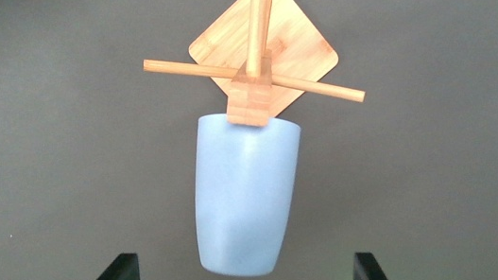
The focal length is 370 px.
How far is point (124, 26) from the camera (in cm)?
53.0
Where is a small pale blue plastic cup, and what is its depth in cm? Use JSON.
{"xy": [245, 163], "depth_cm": 23.9}
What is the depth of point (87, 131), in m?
0.576
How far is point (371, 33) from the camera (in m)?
0.527
